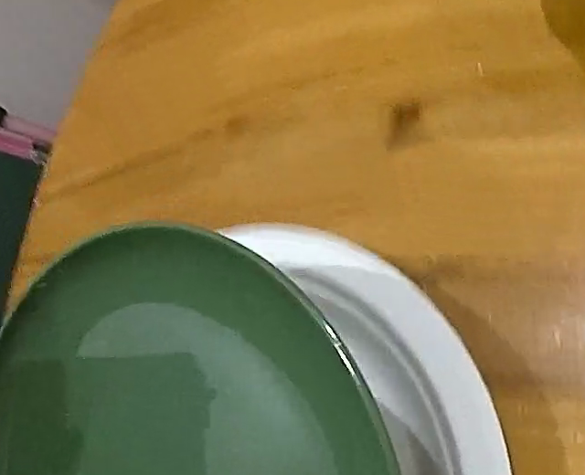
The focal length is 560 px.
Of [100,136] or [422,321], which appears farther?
[100,136]

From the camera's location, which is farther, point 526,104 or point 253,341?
point 526,104

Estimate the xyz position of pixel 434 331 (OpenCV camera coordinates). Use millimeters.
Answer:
(43, 28, 163)

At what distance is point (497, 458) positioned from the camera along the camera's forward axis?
0.452ft

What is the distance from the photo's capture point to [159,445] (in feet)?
0.528

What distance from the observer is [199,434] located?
154 millimetres

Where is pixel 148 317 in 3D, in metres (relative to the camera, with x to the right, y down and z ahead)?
(-0.044, 0.022, 0.168)

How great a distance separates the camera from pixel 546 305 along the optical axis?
16.5 cm

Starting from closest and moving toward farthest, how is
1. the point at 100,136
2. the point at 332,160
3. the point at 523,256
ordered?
the point at 523,256 < the point at 332,160 < the point at 100,136

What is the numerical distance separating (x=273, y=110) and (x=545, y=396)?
7.24 inches

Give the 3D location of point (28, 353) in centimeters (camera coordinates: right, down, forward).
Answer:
(-9.6, 3.4, 18.4)

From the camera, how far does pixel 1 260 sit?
0.588 metres

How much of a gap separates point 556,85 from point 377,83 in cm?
7.7

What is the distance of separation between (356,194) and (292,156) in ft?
0.139

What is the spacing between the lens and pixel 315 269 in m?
0.194

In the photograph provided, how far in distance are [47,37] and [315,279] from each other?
1.042 metres

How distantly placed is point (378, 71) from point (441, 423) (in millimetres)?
163

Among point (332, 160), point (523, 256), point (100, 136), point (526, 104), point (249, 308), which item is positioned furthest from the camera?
point (100, 136)

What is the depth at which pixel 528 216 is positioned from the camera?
18.1 cm

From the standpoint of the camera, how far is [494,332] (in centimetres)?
17.0

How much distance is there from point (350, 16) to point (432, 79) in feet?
0.239

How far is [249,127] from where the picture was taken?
0.903ft

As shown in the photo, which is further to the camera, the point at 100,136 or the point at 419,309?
the point at 100,136
